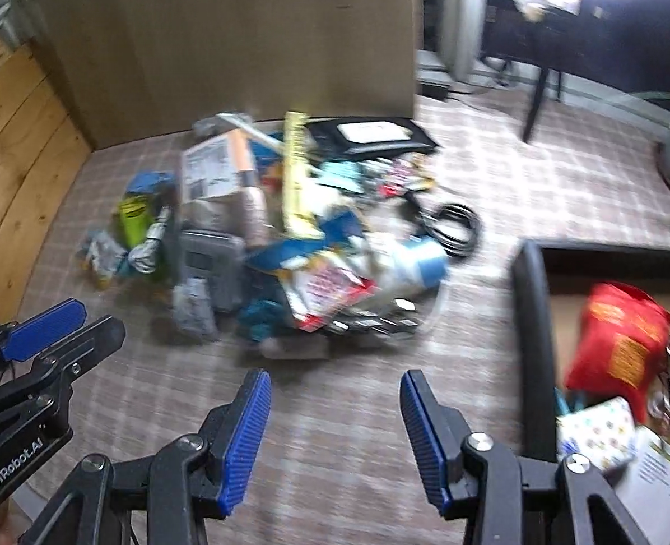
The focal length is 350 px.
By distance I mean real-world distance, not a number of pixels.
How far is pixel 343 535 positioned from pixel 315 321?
17.4 centimetres

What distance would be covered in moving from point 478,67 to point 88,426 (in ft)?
2.331

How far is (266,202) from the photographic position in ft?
1.009

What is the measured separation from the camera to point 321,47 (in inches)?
13.79

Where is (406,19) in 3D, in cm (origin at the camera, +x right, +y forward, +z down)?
(7.9, 30.3, -28.3)

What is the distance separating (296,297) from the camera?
0.847ft

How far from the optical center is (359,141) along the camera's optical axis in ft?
1.151

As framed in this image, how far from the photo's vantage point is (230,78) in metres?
0.399

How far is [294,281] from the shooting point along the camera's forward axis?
0.264 m

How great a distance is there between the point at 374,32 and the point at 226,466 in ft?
1.364

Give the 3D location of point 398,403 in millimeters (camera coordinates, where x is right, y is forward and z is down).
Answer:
(51, 256, 104)

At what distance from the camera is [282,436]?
255mm

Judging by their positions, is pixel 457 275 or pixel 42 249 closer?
pixel 457 275

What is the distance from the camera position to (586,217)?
309 mm

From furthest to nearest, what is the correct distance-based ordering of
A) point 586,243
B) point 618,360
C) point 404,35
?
point 404,35, point 586,243, point 618,360

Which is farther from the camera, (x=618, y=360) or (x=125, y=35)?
(x=125, y=35)

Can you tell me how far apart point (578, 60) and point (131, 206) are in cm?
72.4
